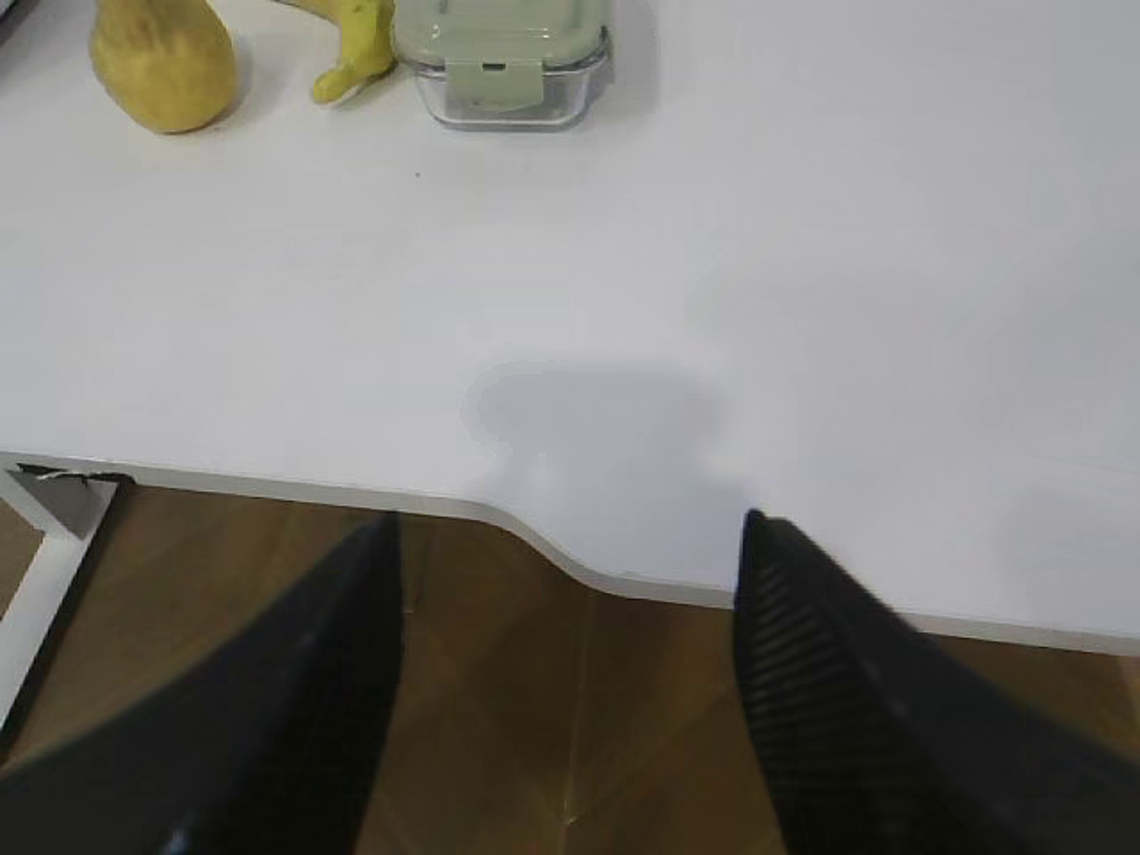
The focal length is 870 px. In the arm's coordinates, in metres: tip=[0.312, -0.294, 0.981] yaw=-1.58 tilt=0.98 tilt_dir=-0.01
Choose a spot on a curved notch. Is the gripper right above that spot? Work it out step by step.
Curved notch: pixel (554, 544)
Spot straight below the gripper: (558, 791)
Gap right in the image ≈ 0.000 m
Gap up in the image ≈ 0.088 m
Image right, in the arm's axes = (cos(yaw), sin(yaw)) = (cos(-1.58), sin(-1.58)) = (-0.009, -1.000)
Image up, in the arm's axes = (-sin(yaw), cos(yaw)) = (1.000, -0.009)
Move = gap right × image right + gap up × image up = 0.000 × (-0.009, -1.000) + 0.088 × (1.000, -0.009) = (0.088, -0.001) m
Goal = tip + move = (0.312, -0.294) + (0.088, -0.001) = (0.400, -0.295) m
Length of the move = √(0.088² + (-0.001)²) = 0.088 m
Lined up (within 0.02 m)? 0.088 ≥ 0.02, so no
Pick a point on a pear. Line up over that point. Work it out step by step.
Pear: pixel (162, 61)
Spot straight below the gripper: (558, 791)
Gap right in the image ≈ -0.186 m
Gap up in the image ≈ 0.323 m
Image right, in the arm's axes = (cos(yaw), sin(yaw)) = (cos(-1.58), sin(-1.58)) = (-0.009, -1.000)
Image up, in the arm's axes = (-sin(yaw), cos(yaw)) = (1.000, -0.009)
Move = gap right × image right + gap up × image up = -0.186 × (-0.009, -1.000) + 0.323 × (1.000, -0.009) = (0.325, 0.183) m
Goal = tip + move = (0.312, -0.294) + (0.325, 0.183) = (0.637, -0.111) m
Length of the move = √(0.325² + 0.183²) = 0.373 m
Lined up already (within 0.02 m)? 0.373 ≥ 0.02, so no
